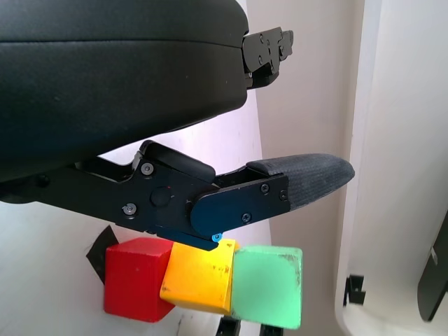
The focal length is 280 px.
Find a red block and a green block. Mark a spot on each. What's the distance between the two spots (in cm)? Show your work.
Red block: pixel (137, 262), depth ≈ 19.3 cm
Green block: pixel (267, 281), depth ≈ 19.1 cm
Gap across the image ≈ 9.2 cm
Depth gap = 19.3 - 19.1 = 0.2 cm
Total distance = sqrt(gap across the image^2 + depth gap^2) = sqrt(9.2^2 + 0.2^2) = 9.2 cm
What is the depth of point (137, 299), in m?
0.191
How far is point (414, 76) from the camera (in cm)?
52.9
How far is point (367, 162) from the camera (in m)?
0.643
